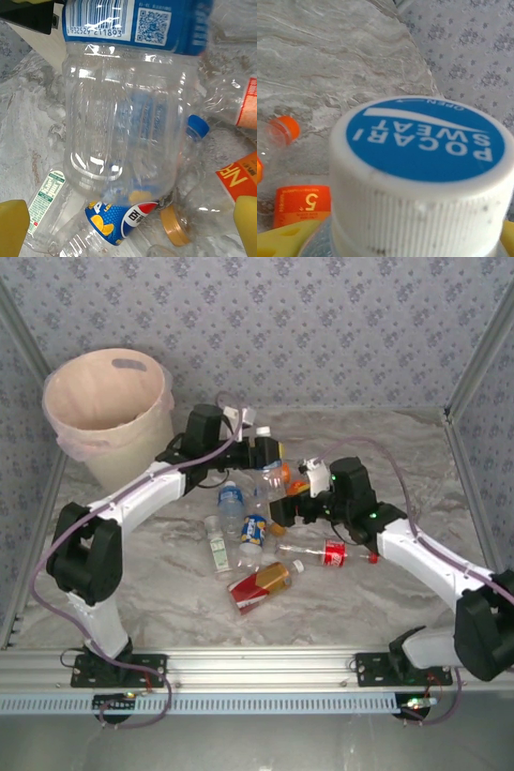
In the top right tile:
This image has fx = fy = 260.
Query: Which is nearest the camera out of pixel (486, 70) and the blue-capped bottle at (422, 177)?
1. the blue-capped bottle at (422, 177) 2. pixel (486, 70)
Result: 1. the blue-capped bottle at (422, 177)
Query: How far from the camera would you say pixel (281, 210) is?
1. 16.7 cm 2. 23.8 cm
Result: 2. 23.8 cm
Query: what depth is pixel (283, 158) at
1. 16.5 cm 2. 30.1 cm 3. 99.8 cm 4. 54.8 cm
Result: 2. 30.1 cm
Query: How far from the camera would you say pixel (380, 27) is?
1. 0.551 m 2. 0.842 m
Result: 1. 0.551 m
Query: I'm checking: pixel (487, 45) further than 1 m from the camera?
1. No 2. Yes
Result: 1. No
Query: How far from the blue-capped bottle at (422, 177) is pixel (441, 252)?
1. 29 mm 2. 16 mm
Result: 2. 16 mm
